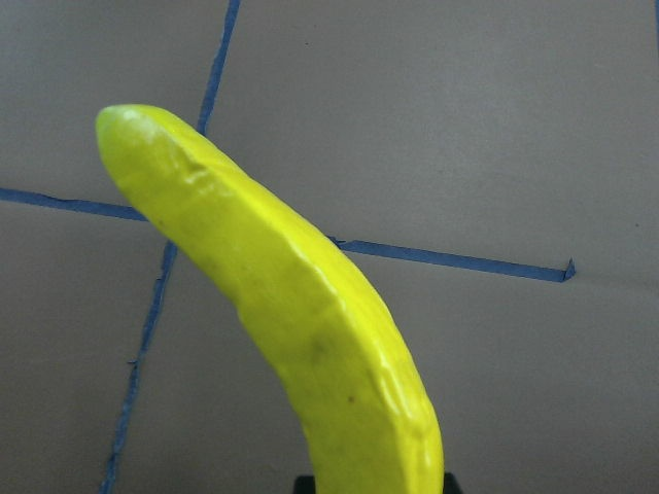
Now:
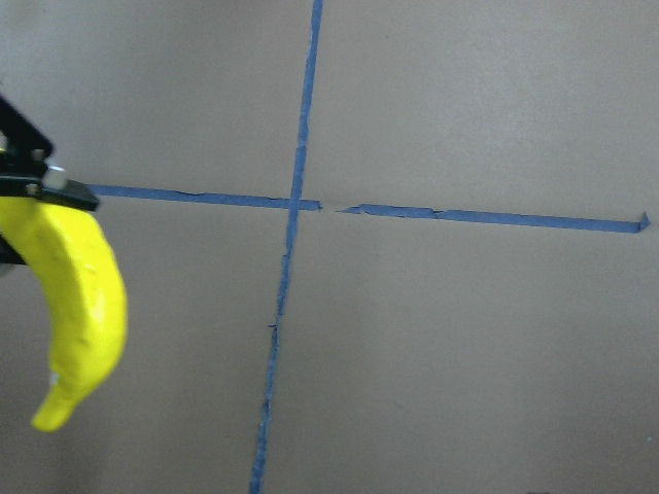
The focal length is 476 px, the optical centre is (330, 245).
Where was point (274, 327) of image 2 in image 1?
[134, 365]
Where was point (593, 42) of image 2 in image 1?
[530, 69]
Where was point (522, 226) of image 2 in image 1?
[434, 265]
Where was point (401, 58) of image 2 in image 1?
[320, 67]
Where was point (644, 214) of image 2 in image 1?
[570, 262]
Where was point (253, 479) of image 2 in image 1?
out of view
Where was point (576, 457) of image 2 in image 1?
out of view
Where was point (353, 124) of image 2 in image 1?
[258, 135]
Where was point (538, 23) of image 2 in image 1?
[472, 43]
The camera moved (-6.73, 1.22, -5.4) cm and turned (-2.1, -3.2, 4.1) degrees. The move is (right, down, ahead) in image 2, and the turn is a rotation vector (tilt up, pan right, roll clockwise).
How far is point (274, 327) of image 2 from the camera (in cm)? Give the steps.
Match in image 1: (134, 365)
Lens distortion: small
Corrected for the turn = (134, 365) rotated by (2.1, 3.2, -4.1) degrees = (174, 357)
Parallax in x = 174 - 274 = -100 px
Pixels from centre = 174 - 330 = -156 px
Depth = (focal length · move right - pixels from centre · move ahead) / parallax = (476 · (-6.73) - (-156) · (-5.4)) / (-100) = (-3203.48 - 842.4) / (-100) = -4045.88 / (-100) = 40.5 cm
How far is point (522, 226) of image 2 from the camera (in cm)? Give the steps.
Match in image 1: (434, 265)
Lens distortion: small
Corrected for the turn = (434, 265) rotated by (2.1, 3.2, -4.1) degrees = (463, 239)
Parallax in x = 463 - 522 = -59 px
Pixels from centre = 463 - 330 = 133 px
Depth = (focal length · move right - pixels from centre · move ahead) / parallax = (476 · (-6.73) - 133 · (-5.4)) / (-59) = (-3203.48 - (-718.2)) / (-59) = -2485.28 / (-59) = 42.1 cm
